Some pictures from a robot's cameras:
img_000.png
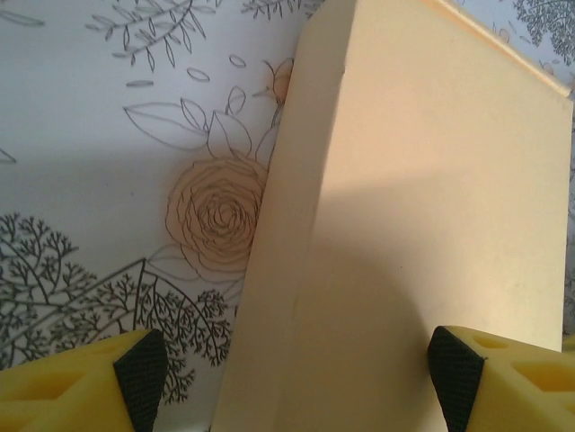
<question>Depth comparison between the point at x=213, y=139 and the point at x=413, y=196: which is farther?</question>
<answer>The point at x=213, y=139.</answer>
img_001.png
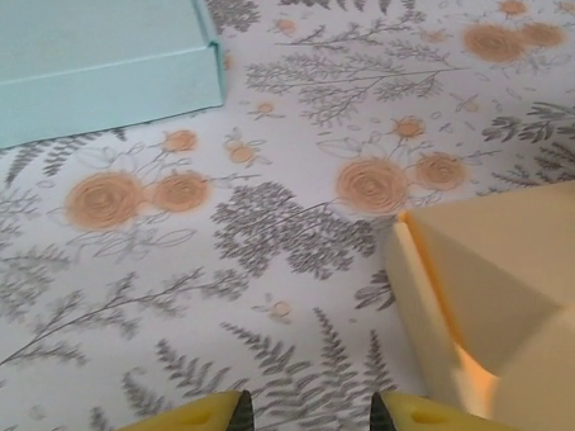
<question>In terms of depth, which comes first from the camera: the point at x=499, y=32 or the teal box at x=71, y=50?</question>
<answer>The teal box at x=71, y=50.</answer>
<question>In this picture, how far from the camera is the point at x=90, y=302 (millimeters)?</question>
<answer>234 millimeters.</answer>
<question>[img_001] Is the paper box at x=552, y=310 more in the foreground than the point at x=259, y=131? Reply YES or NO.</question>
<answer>YES.</answer>
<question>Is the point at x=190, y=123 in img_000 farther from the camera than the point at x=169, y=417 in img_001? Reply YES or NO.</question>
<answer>YES.</answer>
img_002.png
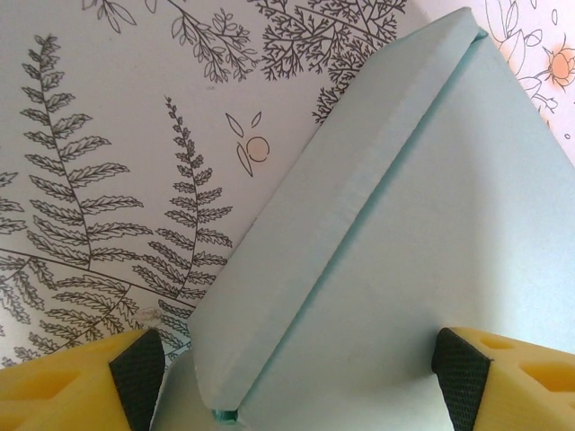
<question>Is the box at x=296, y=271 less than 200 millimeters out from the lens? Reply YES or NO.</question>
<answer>YES.</answer>
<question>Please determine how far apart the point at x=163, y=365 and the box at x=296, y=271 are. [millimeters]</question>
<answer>52 millimeters.</answer>
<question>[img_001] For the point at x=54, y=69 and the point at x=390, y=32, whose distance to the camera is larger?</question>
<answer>The point at x=390, y=32.</answer>
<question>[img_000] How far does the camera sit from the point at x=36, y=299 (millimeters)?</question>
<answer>91 millimeters.</answer>
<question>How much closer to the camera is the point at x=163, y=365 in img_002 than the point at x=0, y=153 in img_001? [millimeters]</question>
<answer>197 millimeters.</answer>
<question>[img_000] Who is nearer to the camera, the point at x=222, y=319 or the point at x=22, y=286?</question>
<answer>The point at x=22, y=286.</answer>
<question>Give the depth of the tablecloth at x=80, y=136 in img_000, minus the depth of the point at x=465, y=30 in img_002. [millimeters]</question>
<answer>23 millimeters.</answer>
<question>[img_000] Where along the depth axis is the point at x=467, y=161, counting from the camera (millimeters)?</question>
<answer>107 millimeters.</answer>
